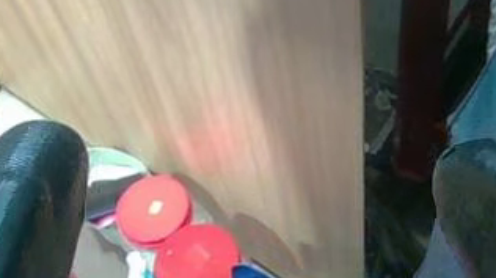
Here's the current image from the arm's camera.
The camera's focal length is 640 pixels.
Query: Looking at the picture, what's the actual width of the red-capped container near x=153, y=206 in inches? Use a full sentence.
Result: To grasp the red-capped container near x=153, y=206, the gripper must open about 4.2 in.
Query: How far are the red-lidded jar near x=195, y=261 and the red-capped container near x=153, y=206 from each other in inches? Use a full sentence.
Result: The segment joining the red-lidded jar near x=195, y=261 and the red-capped container near x=153, y=206 has a length of 4.4 in.
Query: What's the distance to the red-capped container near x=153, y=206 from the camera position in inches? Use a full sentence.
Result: The red-capped container near x=153, y=206 is at a depth of 35.1 in.
